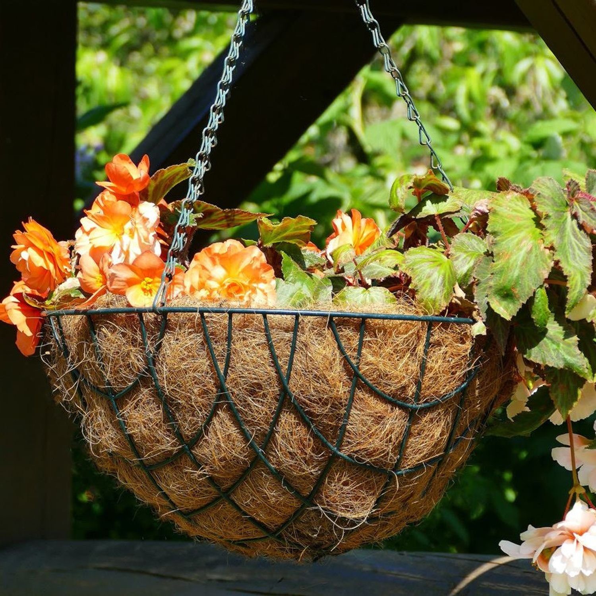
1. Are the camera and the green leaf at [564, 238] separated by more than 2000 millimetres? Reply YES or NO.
NO.
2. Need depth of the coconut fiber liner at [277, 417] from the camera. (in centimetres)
It's roughly 95.7 centimetres from the lens.
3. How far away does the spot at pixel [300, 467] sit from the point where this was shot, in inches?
38.2 inches from the camera.
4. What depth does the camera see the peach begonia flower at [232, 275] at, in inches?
38.6 inches from the camera.
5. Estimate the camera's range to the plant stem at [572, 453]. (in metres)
Approximately 1.057 metres.
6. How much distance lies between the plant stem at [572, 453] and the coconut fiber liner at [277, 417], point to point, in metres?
The distance is about 0.269 metres.
